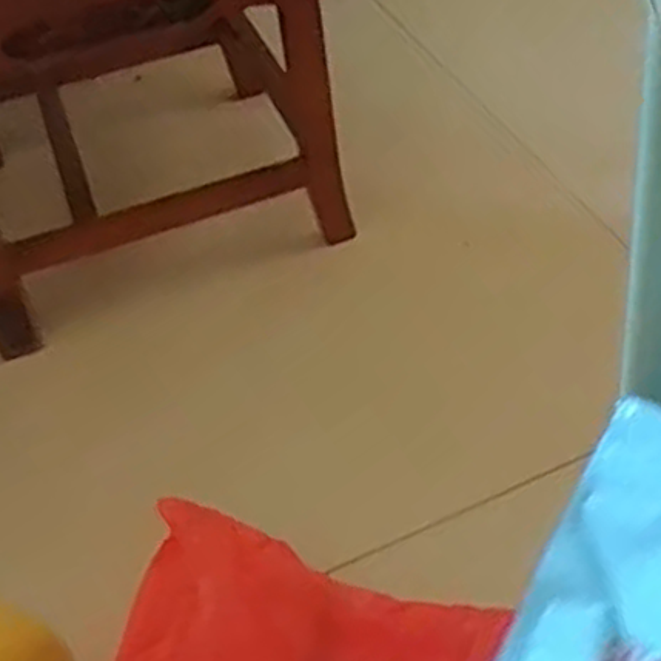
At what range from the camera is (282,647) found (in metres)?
0.834

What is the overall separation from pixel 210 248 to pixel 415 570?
0.463 meters

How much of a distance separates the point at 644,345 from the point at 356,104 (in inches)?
38.87

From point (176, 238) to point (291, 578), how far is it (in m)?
0.464

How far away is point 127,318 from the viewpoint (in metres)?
1.192

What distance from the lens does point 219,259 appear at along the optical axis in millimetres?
1201

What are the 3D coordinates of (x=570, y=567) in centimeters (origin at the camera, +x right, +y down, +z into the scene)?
(9.5, 9.3, 39.5)

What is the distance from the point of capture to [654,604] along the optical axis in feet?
1.238

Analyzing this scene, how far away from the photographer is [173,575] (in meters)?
0.848

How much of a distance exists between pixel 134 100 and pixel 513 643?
1.278m

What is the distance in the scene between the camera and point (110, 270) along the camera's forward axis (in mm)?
1173

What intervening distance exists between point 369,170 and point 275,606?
26.89 inches

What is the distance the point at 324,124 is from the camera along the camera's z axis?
1.139 meters

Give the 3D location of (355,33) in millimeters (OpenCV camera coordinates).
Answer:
(39, -468, 1565)

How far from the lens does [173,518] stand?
880 millimetres

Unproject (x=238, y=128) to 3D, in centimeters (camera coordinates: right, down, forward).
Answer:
(-14.1, -31.3, 155.9)

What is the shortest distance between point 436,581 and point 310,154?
0.501 m

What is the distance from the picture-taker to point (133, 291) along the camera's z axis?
3.907 ft
